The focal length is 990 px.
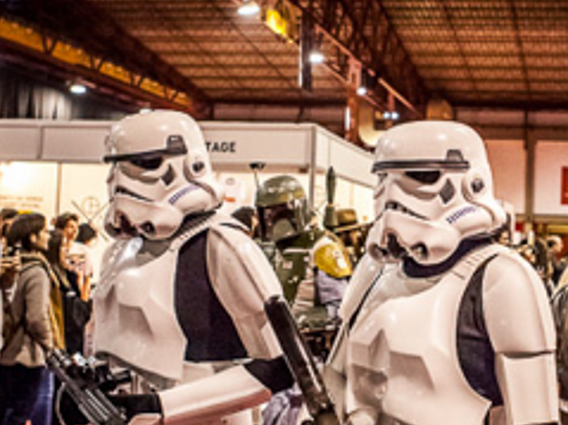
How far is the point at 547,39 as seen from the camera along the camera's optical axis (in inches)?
793

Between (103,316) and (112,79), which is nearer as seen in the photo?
(103,316)

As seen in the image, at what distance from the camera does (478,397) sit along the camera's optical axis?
2406 mm

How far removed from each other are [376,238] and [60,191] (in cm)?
998

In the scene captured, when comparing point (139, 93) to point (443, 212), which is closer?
point (443, 212)

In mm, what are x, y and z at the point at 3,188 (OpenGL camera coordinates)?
(-3173, 278, -12140)

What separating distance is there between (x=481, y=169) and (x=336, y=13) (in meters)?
14.6

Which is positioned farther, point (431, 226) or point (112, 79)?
point (112, 79)

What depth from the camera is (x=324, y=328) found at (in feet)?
15.1

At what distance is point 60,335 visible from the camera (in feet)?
24.6

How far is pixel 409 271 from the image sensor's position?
258cm

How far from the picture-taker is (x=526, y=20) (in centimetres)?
1901

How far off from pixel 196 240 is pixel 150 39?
2087 cm

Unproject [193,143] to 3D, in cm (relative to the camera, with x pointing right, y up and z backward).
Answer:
(-26, 21, -308)

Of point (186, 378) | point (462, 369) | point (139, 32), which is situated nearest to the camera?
point (462, 369)

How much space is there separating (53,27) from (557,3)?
424 inches

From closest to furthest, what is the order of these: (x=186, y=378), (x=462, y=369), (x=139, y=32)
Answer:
1. (x=462, y=369)
2. (x=186, y=378)
3. (x=139, y=32)

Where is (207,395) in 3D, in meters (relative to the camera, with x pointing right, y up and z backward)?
(-0.20, -0.49, -2.74)

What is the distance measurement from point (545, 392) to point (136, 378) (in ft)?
3.95

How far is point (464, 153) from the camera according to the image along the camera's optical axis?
8.39 feet

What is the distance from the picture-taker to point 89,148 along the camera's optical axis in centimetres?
1120

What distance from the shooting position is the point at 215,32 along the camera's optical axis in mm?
22110

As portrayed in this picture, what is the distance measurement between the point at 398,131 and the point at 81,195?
981 cm
